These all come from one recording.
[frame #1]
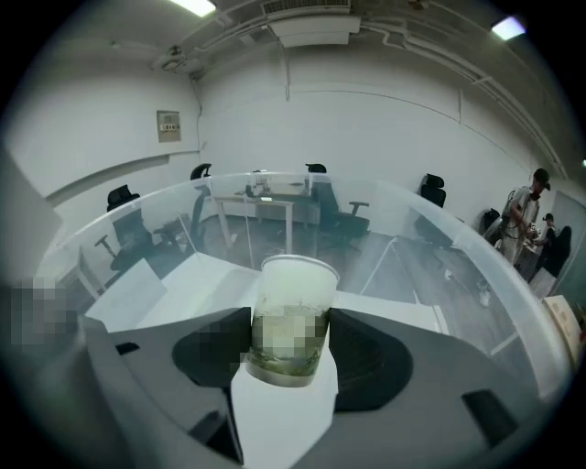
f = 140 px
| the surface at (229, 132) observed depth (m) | 1.93 |
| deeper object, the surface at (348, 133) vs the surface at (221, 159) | surface at (221, 159) |
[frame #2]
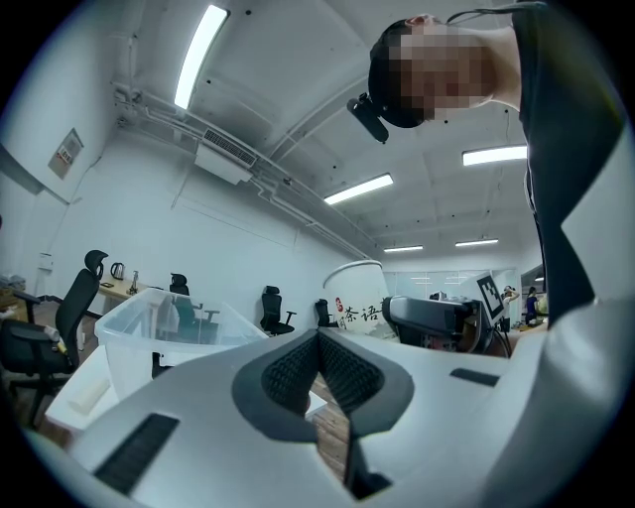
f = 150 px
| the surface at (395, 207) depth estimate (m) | 3.72 |
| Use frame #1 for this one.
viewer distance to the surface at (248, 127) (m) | 1.83 |
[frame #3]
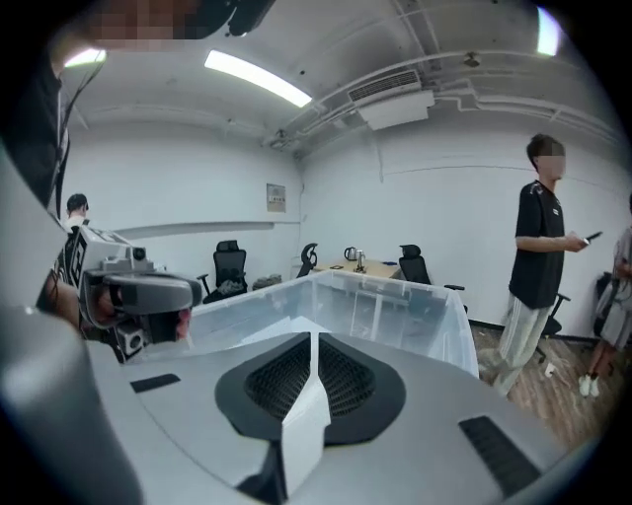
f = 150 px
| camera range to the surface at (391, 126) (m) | 1.79 |
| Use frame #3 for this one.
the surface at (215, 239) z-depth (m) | 2.12 |
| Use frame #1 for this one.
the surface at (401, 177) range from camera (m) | 1.58 |
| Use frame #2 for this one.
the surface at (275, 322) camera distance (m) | 2.65 |
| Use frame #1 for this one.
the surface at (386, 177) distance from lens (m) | 1.66 |
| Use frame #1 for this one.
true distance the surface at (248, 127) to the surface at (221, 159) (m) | 0.80 |
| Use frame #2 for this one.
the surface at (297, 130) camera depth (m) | 1.92 |
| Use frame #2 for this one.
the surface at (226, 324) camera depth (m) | 0.67 |
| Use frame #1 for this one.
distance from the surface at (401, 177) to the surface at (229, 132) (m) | 2.83 |
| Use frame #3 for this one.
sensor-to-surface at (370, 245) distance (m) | 2.37 |
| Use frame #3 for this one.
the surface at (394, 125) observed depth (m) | 1.69 |
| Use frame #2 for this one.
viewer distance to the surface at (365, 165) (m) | 2.58 |
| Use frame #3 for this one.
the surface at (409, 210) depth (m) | 1.90 |
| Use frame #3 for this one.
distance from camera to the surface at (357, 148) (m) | 2.23 |
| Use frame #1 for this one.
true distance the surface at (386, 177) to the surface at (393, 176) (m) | 0.10 |
